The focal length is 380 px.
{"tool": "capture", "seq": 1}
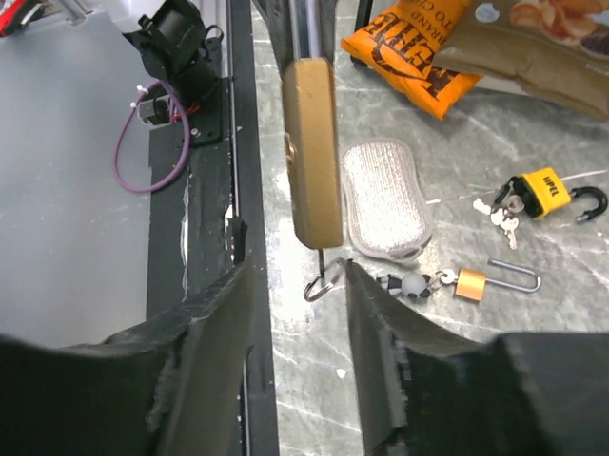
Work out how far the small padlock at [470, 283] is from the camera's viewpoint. It's 38.3 centimetres away.
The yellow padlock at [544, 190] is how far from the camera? Depth: 38.6 centimetres.
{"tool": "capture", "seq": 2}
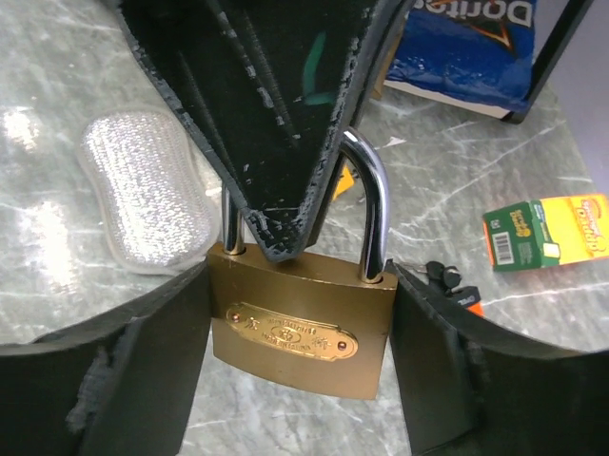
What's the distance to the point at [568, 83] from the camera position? Roughly 52.1 centimetres.
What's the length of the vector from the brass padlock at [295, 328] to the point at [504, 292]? They're about 39.0 centimetres apart.
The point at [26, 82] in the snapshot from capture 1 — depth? The depth is 67.5 centimetres.
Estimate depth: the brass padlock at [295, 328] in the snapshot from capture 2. 12.9 centimetres.
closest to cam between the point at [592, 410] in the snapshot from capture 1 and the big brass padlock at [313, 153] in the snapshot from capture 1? The point at [592, 410] in the snapshot from capture 1 is nearer the lens.
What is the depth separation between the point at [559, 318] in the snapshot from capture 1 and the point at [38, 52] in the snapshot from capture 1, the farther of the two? Around 33.3 centimetres, I think.
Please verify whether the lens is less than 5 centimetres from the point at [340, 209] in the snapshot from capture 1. nope
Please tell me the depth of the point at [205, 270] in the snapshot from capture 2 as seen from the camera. It's about 13.6 centimetres away.
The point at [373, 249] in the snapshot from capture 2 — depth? 11.6 centimetres or so.
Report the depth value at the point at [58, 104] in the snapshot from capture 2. The camera is 33.1 centimetres from the point at [58, 104] in the snapshot from capture 2.
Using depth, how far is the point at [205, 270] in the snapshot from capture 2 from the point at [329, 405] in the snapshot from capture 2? I'd say 27.2 centimetres.
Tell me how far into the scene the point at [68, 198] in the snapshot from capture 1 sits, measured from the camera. It's about 55.2 centimetres away.
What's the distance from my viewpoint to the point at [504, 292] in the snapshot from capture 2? 43.9 centimetres, roughly.
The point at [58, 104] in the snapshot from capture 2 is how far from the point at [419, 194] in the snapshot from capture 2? I get 37.0 centimetres.
